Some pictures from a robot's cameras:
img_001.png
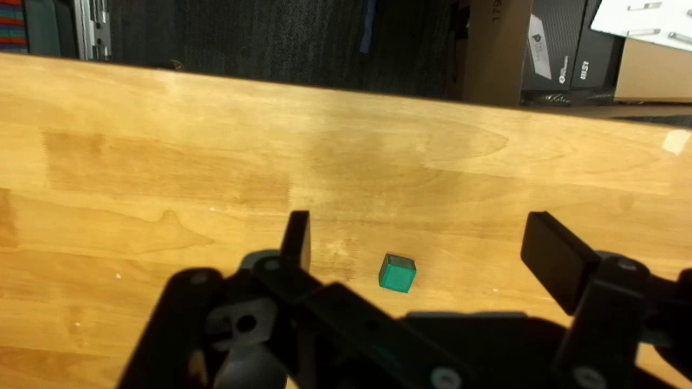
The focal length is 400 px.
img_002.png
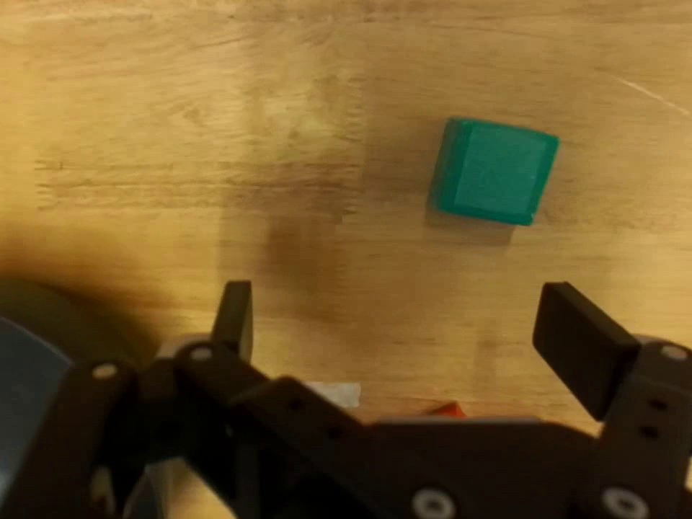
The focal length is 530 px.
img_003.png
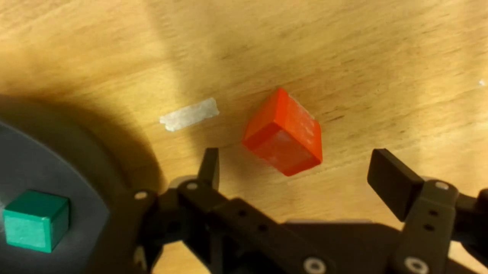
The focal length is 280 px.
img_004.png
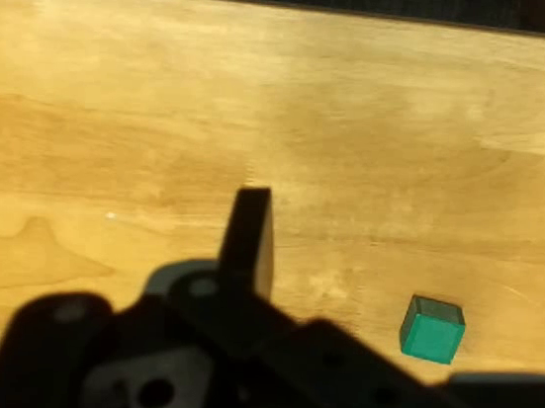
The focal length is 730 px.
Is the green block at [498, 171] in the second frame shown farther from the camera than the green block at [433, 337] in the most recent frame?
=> No.
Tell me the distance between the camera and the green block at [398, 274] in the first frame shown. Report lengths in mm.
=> 454
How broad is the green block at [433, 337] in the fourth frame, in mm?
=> 40
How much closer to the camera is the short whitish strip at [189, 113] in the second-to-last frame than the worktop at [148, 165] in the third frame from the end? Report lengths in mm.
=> 34
